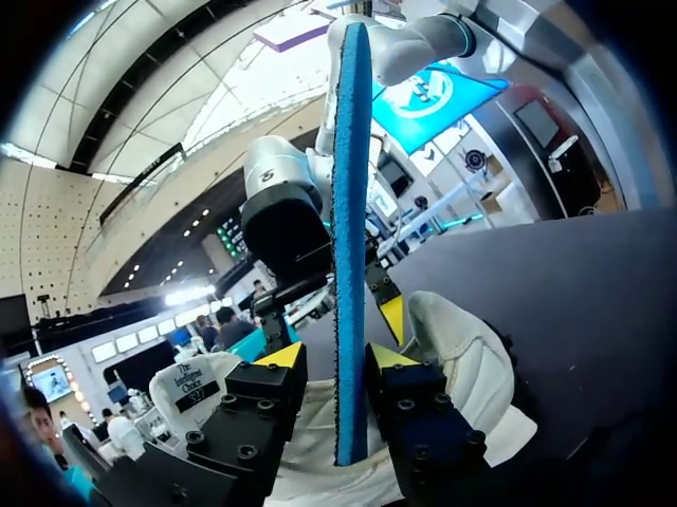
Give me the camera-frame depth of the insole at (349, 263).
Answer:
About 0.08 meters from the camera.
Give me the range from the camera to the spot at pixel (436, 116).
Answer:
Roughly 1.10 meters from the viewpoint.
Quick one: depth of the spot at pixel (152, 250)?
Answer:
Approximately 4.97 meters.
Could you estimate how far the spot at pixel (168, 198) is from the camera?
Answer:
4.60 meters or so.
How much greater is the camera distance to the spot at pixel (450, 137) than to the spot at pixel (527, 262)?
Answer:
by 2.60 meters
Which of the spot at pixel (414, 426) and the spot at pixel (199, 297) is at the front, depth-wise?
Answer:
The spot at pixel (414, 426) is closest.
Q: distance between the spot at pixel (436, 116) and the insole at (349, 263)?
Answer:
~1.50 meters
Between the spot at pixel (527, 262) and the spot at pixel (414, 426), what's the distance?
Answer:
I'd say 0.31 meters.
